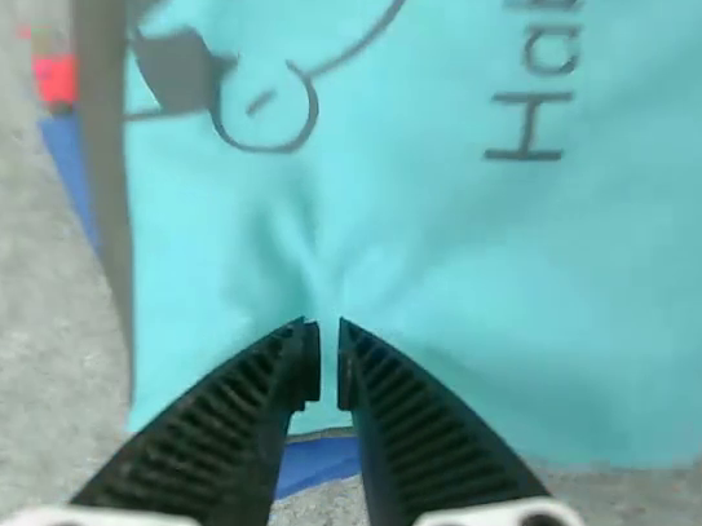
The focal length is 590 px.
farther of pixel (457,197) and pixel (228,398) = pixel (457,197)
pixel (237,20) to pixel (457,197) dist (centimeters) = 7.1
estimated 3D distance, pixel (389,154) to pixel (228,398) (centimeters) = 7.5
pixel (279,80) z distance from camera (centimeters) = 15.0
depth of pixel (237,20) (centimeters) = 14.7
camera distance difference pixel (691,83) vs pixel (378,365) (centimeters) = 2.4
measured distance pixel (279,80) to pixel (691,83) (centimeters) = 10.2
